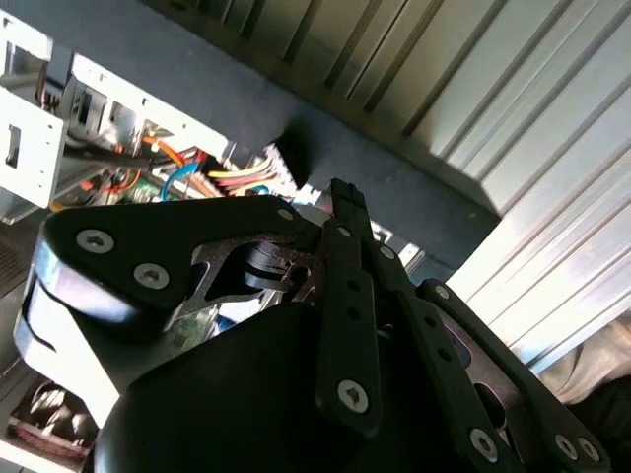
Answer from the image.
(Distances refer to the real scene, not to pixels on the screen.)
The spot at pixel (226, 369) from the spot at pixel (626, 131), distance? Straight line: 382 mm.
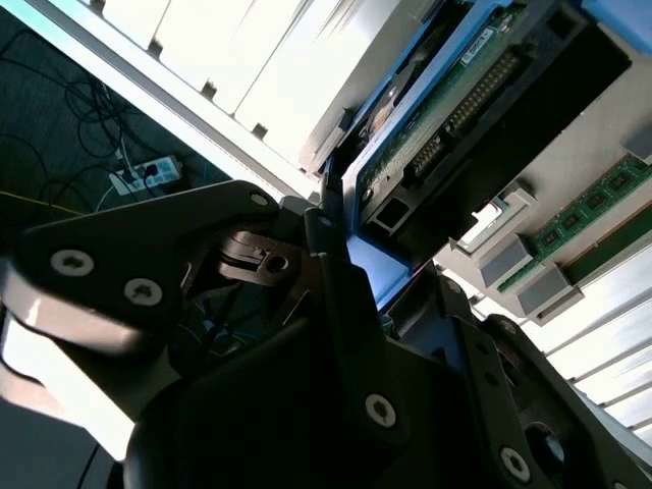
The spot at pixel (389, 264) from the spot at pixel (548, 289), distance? Straight line: 191 mm.
